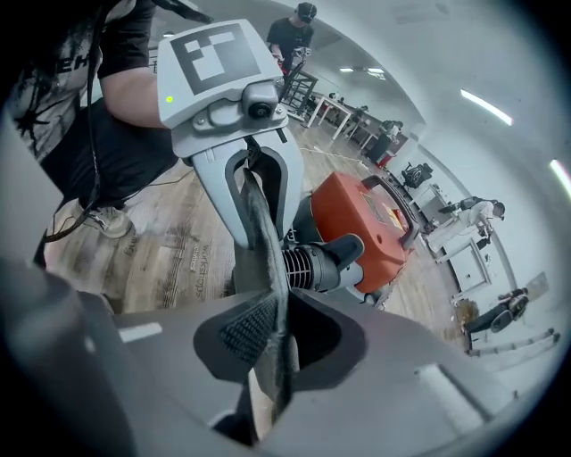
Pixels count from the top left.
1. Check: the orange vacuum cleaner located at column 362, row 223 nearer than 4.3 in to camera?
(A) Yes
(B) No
B
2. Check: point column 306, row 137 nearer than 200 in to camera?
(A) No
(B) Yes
B
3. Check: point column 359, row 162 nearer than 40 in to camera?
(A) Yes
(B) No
B
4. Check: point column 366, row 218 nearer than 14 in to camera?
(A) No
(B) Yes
B
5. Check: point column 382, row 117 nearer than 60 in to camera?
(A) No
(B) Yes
A
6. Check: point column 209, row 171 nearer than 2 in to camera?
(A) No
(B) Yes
A
